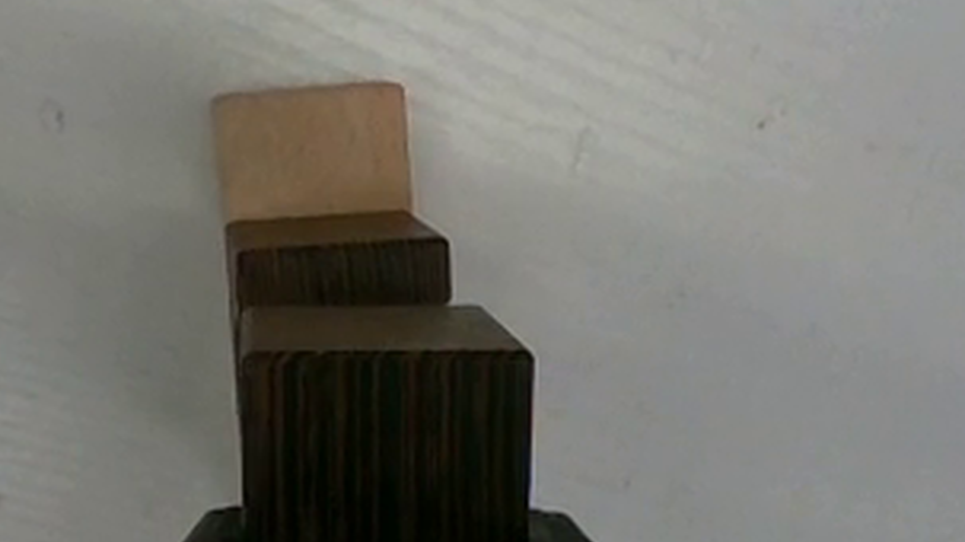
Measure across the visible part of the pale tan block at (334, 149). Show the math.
Real size ≈ 2.9 cm
Endpoints: (219, 156), (406, 146)
Size in the image = √((406 - 219)² + (156 - 146)²) = 187 px
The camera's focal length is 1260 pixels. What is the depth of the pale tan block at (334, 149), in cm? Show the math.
Distance = focal length · real size / size in the image = 1260 · 2.9 / 187 = 19.5 cm
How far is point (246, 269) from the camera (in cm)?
16.3
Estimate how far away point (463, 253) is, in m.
0.22
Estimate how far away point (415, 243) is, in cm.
16.2
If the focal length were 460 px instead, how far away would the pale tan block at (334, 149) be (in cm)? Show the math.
Distance = focal length · real size / size in the image = 460 · 2.9 / 187 = 7.1 cm
